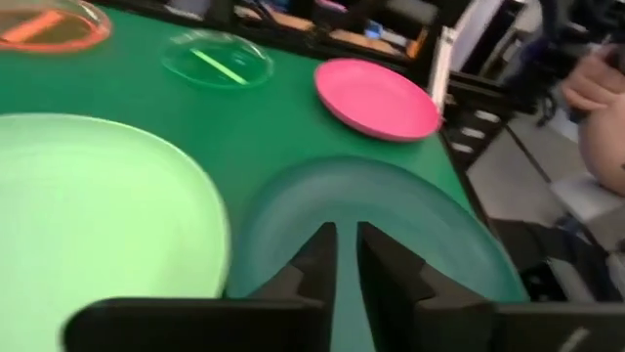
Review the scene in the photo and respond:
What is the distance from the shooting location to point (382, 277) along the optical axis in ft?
0.25

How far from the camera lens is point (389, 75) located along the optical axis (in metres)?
0.53

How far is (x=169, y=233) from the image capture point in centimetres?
23.5

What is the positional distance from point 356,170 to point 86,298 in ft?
0.87

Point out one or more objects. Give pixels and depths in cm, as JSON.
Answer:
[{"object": "light green plate", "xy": [99, 225], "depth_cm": 22.2}]

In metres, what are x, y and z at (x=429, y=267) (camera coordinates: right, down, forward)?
(0.026, 0.020, 0.072)

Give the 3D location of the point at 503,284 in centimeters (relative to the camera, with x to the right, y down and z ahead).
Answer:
(18.3, 10.2, 30.4)

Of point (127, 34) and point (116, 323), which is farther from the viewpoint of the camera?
point (127, 34)

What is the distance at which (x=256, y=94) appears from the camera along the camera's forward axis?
1.389 ft

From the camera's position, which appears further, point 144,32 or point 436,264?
point 144,32

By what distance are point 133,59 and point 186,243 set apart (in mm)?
301

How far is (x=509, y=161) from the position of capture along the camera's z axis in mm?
2034

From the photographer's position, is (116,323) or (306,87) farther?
(306,87)

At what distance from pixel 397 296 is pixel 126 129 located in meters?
0.28

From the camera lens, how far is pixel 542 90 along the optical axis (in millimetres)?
586

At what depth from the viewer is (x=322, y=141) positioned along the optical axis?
1.287 ft

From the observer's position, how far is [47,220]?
0.21m

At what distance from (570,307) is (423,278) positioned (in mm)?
33
